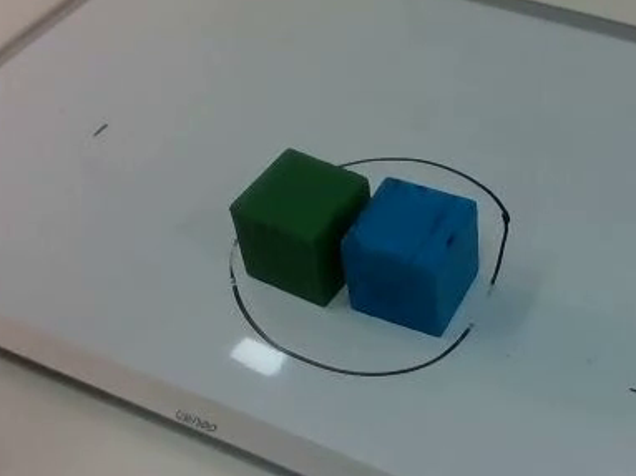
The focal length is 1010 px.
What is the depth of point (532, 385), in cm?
47.3
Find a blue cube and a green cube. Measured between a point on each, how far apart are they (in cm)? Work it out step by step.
Blue cube: pixel (410, 249), depth ≈ 46.0 cm
Green cube: pixel (293, 216), depth ≈ 47.7 cm
Offset in the image plane ≈ 5.9 cm
Depth offset = 47.7 - 46.0 = 1.7 cm
Distance = sqrt(offset in the image plane^2 + depth offset^2) = sqrt(5.9^2 + 1.7^2) = 6.1 cm
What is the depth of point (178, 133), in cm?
60.1
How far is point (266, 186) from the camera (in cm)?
49.1
